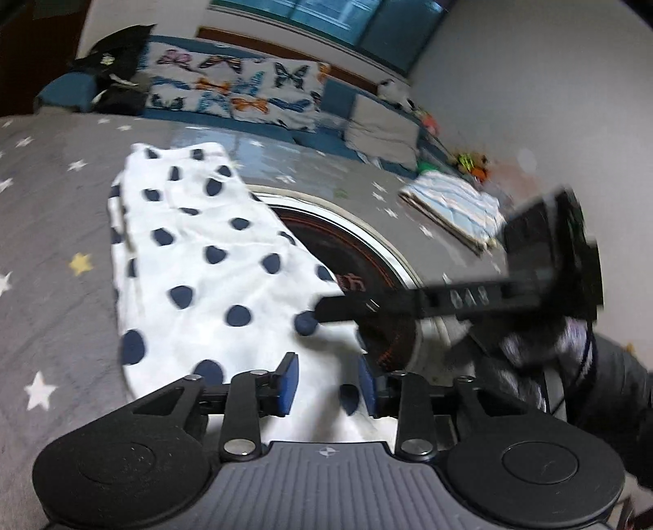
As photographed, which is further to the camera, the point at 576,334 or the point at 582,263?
the point at 576,334

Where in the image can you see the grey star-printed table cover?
(49,228)

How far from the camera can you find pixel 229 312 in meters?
0.206

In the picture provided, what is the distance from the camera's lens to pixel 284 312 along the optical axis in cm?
22.6

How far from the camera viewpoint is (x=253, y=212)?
11.58 inches

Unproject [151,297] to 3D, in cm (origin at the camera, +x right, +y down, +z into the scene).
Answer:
(-11.5, 0.7, 17.3)

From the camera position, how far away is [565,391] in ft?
0.558

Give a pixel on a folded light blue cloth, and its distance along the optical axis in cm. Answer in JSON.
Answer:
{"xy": [453, 204], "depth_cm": 55.9}

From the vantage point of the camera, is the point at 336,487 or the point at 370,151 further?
the point at 370,151

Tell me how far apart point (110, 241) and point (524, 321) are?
31.8 centimetres

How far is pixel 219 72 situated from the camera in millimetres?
1302

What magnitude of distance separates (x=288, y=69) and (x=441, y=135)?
58.09 inches

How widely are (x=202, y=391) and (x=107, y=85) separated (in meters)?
1.500

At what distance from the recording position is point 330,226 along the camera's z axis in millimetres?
369

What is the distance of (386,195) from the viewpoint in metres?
0.520

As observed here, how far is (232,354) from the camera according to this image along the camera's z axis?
182 mm

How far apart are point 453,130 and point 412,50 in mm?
1101

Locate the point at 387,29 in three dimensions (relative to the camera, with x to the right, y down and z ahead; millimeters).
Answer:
(563, -2446, 2085)

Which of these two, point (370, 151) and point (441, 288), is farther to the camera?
point (370, 151)
